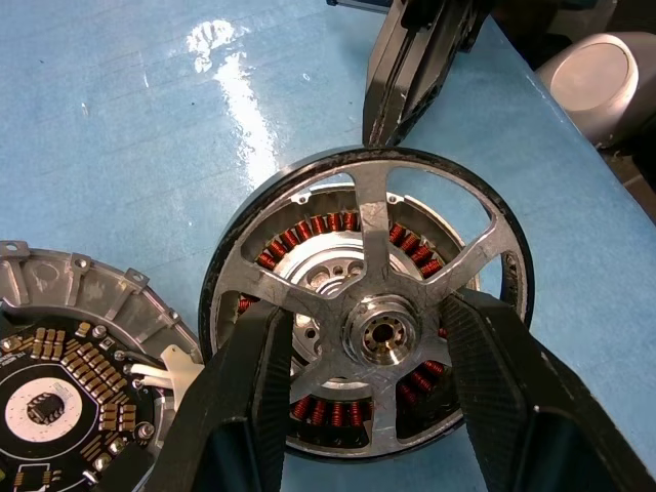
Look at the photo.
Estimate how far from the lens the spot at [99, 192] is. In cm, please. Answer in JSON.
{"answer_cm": 19.2}
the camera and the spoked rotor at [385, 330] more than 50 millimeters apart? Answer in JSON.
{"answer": true}
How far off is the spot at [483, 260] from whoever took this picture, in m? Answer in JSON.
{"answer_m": 0.101}
